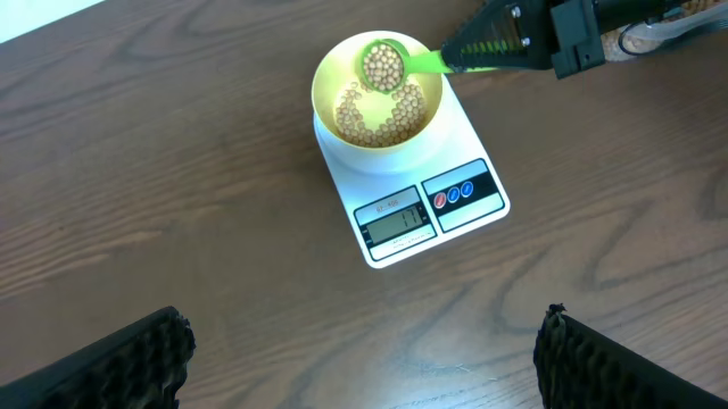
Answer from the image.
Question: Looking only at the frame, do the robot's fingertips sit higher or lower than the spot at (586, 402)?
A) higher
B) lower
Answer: A

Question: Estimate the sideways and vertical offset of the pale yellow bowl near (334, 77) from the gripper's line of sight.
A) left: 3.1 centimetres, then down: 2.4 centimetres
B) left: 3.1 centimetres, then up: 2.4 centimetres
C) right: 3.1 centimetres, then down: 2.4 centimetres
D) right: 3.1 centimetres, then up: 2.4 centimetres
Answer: B

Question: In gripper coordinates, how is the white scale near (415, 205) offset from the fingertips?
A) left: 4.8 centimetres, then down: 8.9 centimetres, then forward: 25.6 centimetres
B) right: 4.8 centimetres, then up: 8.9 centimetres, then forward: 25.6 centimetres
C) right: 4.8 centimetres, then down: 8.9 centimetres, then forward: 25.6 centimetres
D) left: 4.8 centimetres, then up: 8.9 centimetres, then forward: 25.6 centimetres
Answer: C

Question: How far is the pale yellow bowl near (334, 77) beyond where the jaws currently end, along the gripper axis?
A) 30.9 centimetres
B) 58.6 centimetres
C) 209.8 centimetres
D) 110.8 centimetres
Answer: A

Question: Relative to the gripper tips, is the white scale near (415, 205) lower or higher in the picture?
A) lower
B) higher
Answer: B

